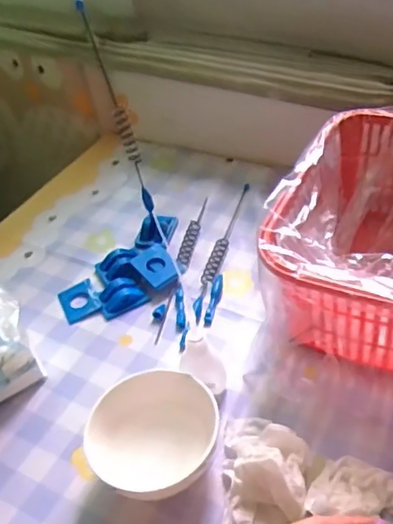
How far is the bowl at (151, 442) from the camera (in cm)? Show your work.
Endpoints: (83, 435), (217, 435)
Physical size ≈ 9.6 cm
Size in pixels = 217 - 83 = 134 px
Focal length ≈ 560 px
Distance from the camera = focal length × physical size / size in pixels = 560 × 9.6 / 134 = 40.1 cm
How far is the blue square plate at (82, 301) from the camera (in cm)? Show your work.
Endpoints: (62, 310), (96, 293)
Physical size ≈ 3.5 cm
Size in pixels = √((96 - 62)² + (310 - 293)²) = 38 px
Distance from the camera = focal length × physical size / size in pixels = 560 × 3.5 / 38 = 51.6 cm
